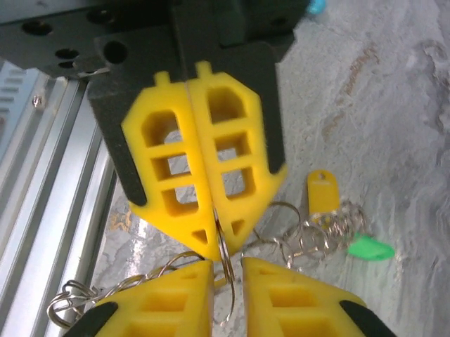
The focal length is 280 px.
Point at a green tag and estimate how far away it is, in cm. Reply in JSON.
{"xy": [369, 247], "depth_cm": 18.3}
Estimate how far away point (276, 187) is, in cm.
9.1
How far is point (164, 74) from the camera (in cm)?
7.5
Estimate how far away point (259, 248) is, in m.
0.196
